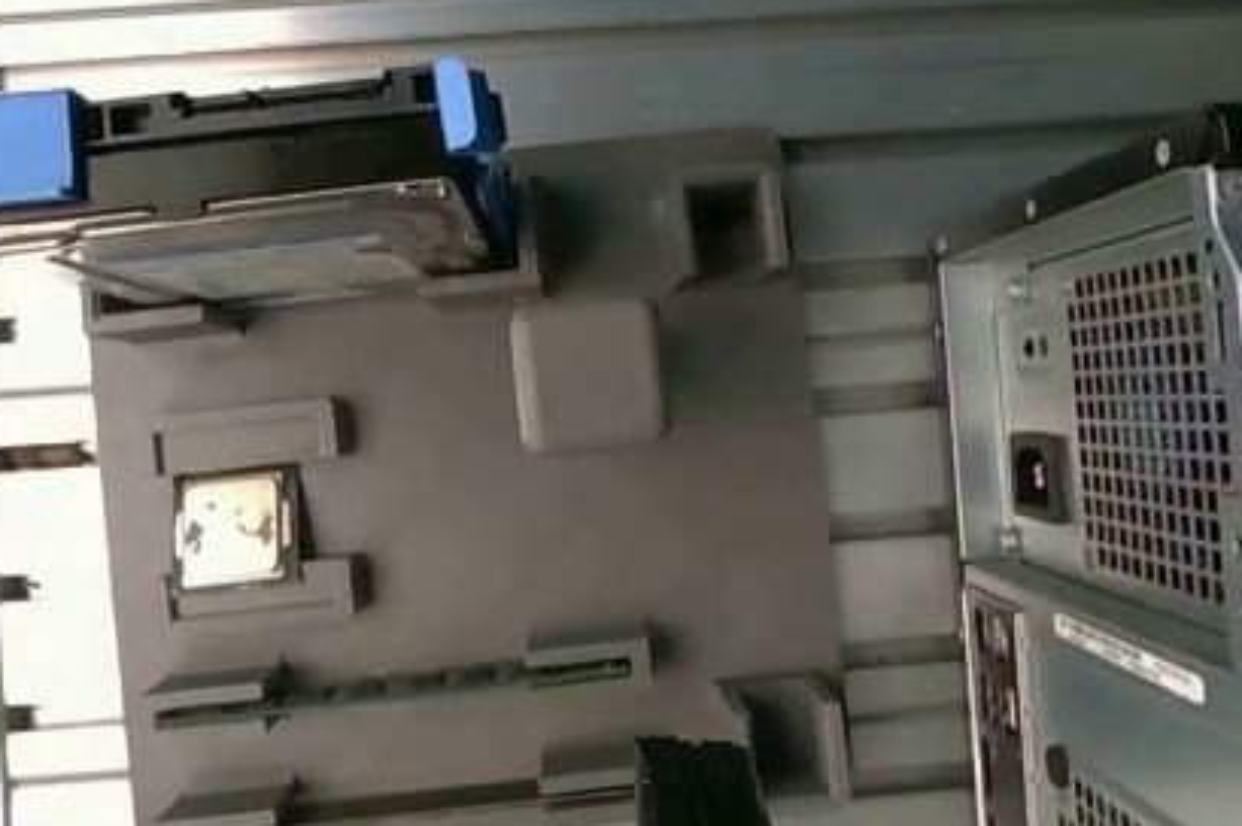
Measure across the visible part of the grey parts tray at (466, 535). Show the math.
Physical span ~ 21.7 cm
Edges: (109, 536), (819, 460)
Span in the image = sqrt((819 - 109)**2 + (536 - 460)**2) = 714 px
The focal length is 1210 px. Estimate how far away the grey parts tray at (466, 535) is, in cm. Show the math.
Depth = focal length * physical span / span in the image = 1210 * 21.7 / 714 = 36.8 cm
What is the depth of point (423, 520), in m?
0.364
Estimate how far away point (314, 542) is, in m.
0.363
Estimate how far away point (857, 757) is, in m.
0.371
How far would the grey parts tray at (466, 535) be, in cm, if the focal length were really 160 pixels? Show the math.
Depth = focal length * physical span / span in the image = 160 * 21.7 / 714 = 4.9 cm
